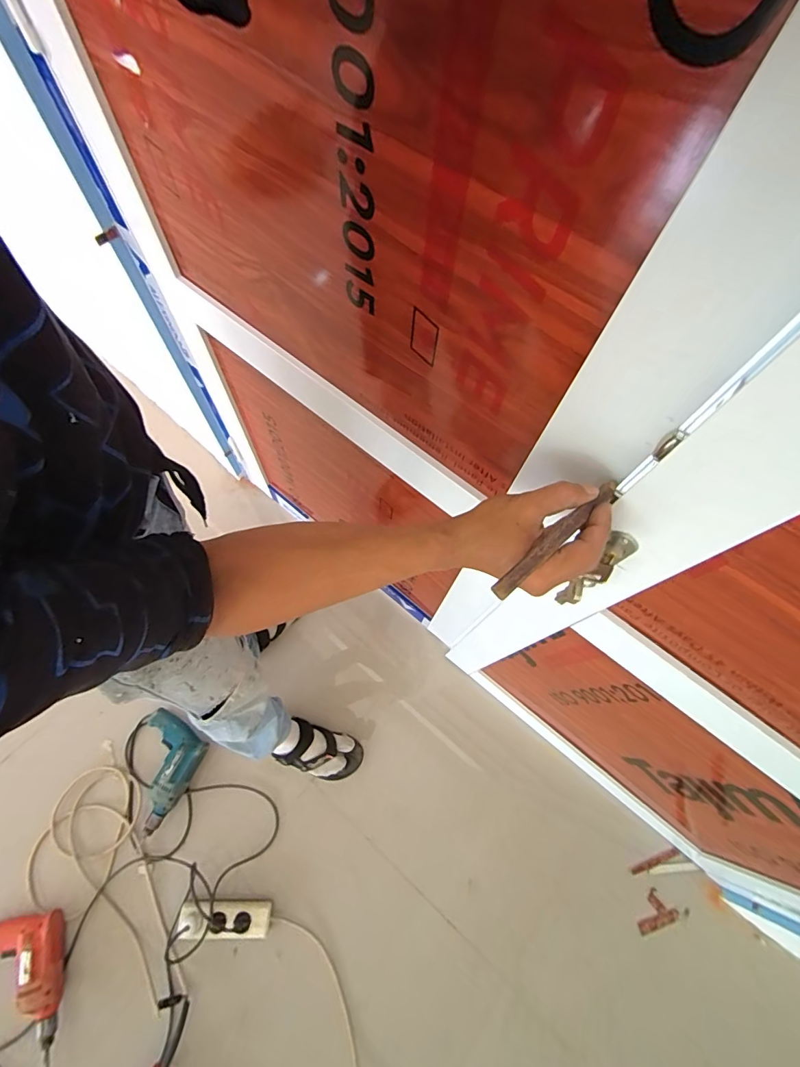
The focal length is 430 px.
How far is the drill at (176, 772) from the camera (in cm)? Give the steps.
Opposite edges: (155, 711), (154, 832)
Physical span: about 29.5 cm
Span in the image = sqrt((155 - 154)^2 + (832 - 711)^2) = 121 px
Depth = focal length * physical span / span in the image = 430 * 29.5 / 121 = 104.8 cm
